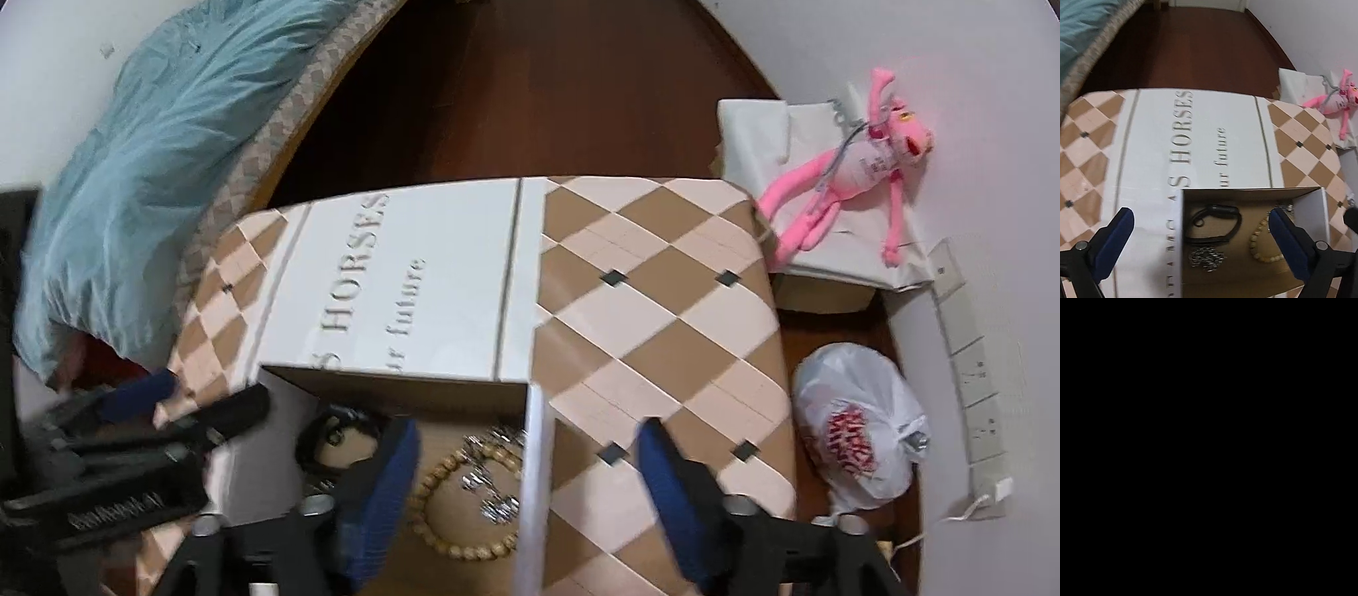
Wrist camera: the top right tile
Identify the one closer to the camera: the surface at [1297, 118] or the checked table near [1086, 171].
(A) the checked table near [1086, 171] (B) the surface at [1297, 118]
A
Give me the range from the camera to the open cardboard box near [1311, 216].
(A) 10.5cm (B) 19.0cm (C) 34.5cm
B
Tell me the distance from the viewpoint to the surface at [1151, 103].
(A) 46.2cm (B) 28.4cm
B
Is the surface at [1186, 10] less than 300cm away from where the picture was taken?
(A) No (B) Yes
B
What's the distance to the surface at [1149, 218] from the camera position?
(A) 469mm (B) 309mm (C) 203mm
C
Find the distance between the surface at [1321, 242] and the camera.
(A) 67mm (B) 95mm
A
